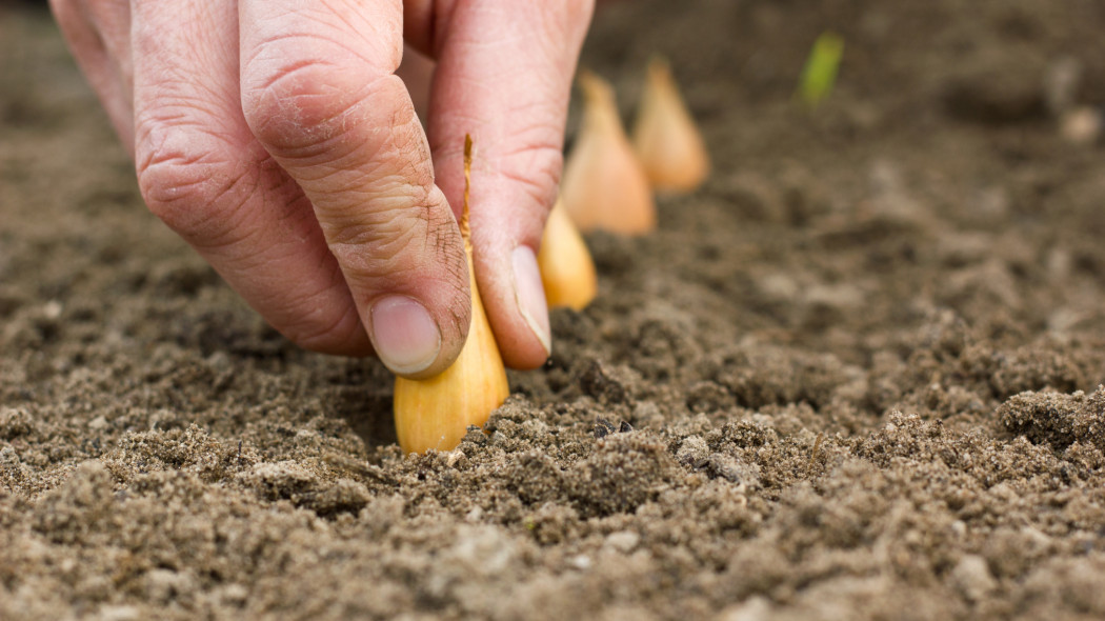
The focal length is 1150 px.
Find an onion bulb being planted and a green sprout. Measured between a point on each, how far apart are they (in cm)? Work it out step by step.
Onion bulb being planted: at (457, 383), depth ≈ 16.2 cm
Green sprout: at (820, 69), depth ≈ 31.6 cm
Offset in the image plane ≈ 11.6 cm
Depth offset = 31.6 − 16.2 = 15.4 cm
Distance = √(offset in the image plane² + depth offset²) = √(11.6² + 15.4²) = 19.3 cm
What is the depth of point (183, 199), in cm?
15.8
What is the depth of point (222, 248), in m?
0.165
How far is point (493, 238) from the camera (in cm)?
16.8
